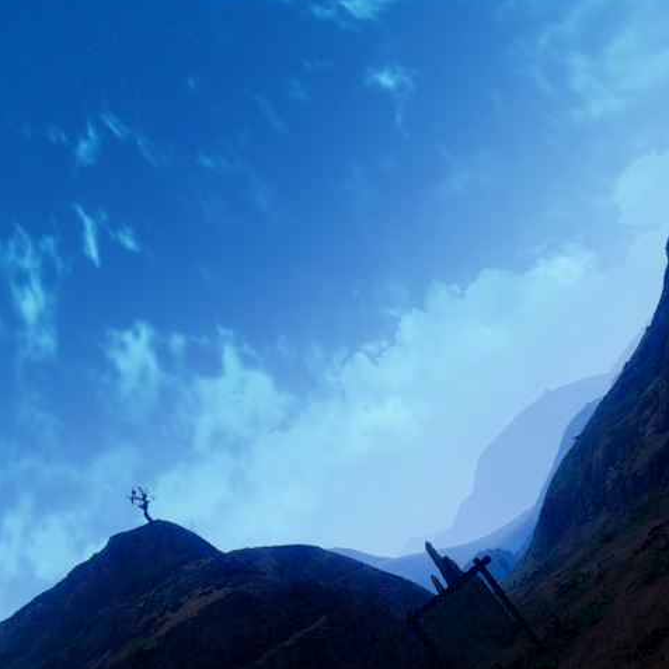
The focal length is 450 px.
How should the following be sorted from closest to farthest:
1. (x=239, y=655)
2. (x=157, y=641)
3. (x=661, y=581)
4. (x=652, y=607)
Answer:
(x=652, y=607)
(x=661, y=581)
(x=239, y=655)
(x=157, y=641)

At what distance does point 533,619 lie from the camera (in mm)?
15164

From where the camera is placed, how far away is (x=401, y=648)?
1679 centimetres

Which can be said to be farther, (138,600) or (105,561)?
(105,561)

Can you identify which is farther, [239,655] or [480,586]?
[239,655]

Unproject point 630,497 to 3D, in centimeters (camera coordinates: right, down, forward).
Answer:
(1661, 917, 2666)

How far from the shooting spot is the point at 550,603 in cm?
1550

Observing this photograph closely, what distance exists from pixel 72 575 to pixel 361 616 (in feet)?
112

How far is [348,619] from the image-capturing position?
17467mm

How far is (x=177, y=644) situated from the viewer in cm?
1693

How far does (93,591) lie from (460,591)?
3446cm

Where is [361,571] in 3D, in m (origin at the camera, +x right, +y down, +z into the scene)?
(1.99, 19.57, 37.83)

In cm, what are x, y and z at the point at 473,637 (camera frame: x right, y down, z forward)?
(343, 761, 1171)

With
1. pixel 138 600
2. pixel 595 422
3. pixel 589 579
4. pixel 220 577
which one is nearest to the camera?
pixel 589 579

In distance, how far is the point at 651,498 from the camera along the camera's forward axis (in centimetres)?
2197

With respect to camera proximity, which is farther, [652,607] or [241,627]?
[241,627]

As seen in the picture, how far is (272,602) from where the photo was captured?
19.1 m

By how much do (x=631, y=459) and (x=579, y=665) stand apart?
23936mm

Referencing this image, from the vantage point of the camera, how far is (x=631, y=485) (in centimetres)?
2669

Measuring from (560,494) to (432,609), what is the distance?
3719cm

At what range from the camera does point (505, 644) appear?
586 inches

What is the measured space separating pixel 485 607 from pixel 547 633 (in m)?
1.58

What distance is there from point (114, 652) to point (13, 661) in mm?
15382
